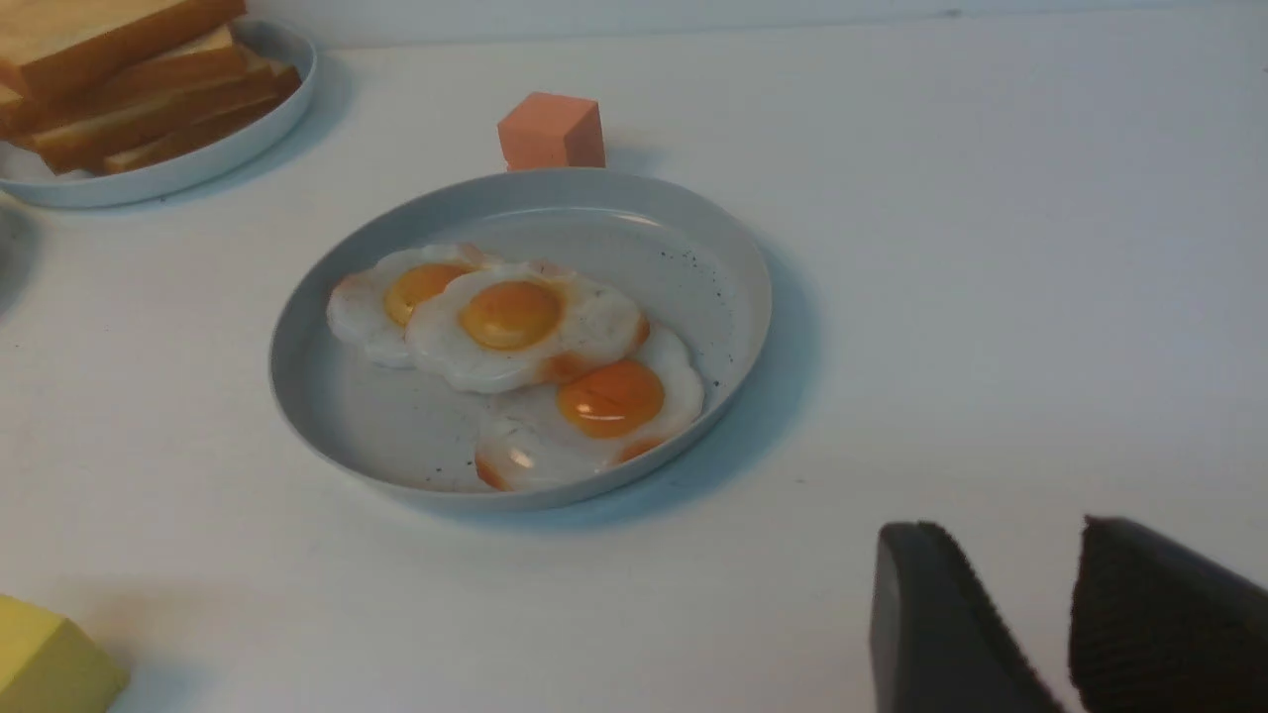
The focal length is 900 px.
### If the arm swaps the places of the orange block @ <552, 130> and the yellow block @ <59, 674>, which way does the yellow block @ <59, 674> travel in the image, right or left?
(1) right
(2) left
(1)

### If the frame were rotated by two half-turns, where would the yellow block @ <59, 674> sit relative to the orange block @ <552, 130>, left or right?
(1) left
(2) right
(1)

